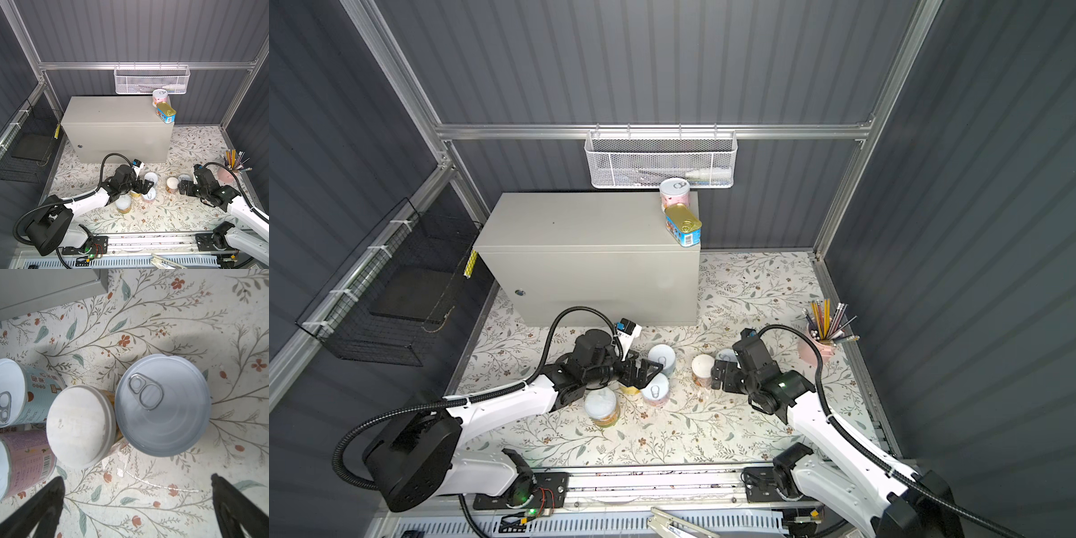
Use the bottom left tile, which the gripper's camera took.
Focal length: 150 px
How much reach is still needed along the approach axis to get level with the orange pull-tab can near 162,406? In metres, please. 0.042
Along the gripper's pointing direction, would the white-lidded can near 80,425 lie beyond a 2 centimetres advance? Yes
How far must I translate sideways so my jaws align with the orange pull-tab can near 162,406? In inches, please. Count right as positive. +0.8
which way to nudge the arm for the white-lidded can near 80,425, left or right left
